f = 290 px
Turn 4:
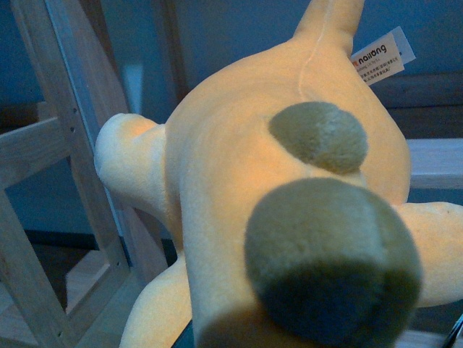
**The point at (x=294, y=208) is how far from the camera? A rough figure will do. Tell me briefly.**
About 6 cm from the camera.

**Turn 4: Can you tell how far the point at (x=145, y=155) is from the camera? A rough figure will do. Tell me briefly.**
Approximately 13 cm.

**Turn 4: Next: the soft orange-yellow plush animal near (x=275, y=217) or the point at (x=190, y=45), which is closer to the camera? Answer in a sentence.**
The soft orange-yellow plush animal near (x=275, y=217) is nearer the lens.

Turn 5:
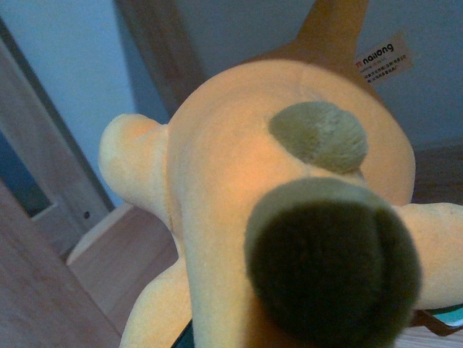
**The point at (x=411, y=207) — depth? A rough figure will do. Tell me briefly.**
Roughly 10 cm.

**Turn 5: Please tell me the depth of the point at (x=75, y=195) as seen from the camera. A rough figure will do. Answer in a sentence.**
Its depth is about 46 cm.

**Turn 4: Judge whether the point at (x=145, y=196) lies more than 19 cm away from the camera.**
No.

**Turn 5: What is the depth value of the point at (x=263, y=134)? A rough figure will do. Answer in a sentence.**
I'd estimate 7 cm.

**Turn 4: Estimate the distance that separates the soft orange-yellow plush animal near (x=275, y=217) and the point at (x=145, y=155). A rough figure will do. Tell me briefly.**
About 9 cm, straight-line.

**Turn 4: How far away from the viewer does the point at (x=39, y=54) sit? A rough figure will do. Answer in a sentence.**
The depth is 56 cm.

